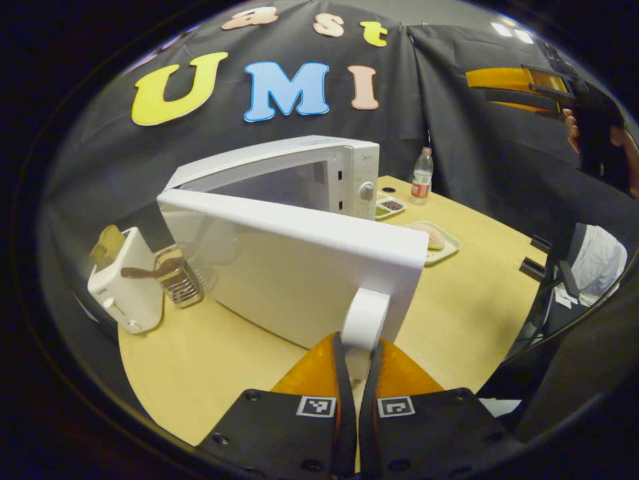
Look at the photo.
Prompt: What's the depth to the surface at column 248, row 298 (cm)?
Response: 25.5 cm.

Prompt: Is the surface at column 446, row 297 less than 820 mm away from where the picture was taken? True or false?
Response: True.

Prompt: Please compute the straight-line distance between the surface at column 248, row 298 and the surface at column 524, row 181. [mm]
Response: 1175 mm.

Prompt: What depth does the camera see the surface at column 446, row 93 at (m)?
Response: 0.717 m.

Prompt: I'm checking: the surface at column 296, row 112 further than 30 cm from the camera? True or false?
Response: True.

